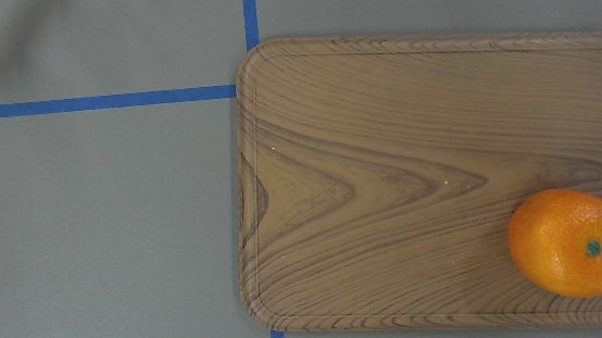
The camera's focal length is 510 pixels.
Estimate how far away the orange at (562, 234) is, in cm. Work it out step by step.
True span ~ 6.9 cm
Opposite edges: (562, 189), (562, 295)
Span in pixels = 295 - 189 = 106 px
Distance = focal length * true span / span in pixels = 510 * 6.9 / 106 = 33.2 cm
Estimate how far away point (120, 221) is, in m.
0.39
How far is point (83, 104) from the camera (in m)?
0.39
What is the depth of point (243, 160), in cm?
37.8
